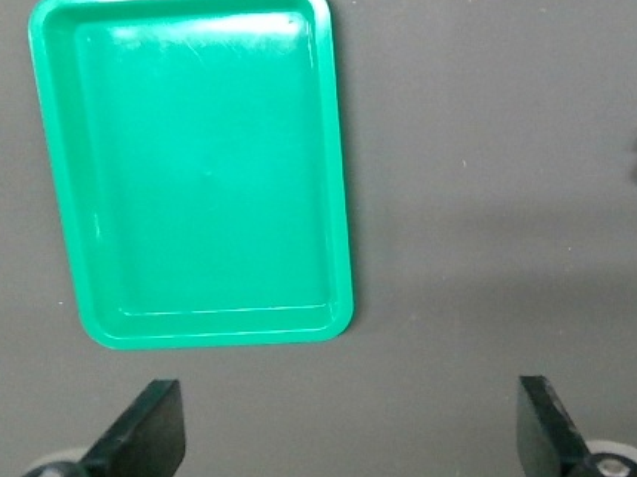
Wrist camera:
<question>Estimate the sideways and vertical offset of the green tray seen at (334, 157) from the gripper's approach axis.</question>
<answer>3.8 centimetres left; 6.8 centimetres up</answer>
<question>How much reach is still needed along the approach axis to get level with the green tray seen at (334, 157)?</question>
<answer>35.2 centimetres</answer>
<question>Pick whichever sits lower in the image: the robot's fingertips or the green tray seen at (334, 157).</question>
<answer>the robot's fingertips</answer>
